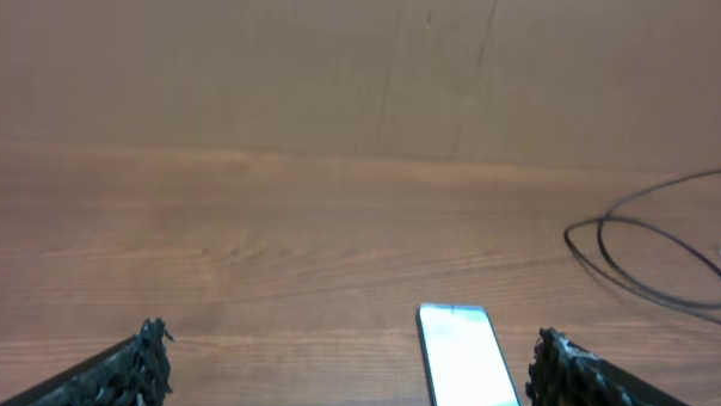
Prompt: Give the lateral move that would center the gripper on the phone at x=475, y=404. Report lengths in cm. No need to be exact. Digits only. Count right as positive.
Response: +10

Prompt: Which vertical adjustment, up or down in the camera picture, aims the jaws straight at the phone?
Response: down

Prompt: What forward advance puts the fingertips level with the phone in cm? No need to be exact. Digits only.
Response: 15

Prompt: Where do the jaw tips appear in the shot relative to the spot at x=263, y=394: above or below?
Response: above

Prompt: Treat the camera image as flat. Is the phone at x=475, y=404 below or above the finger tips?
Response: below

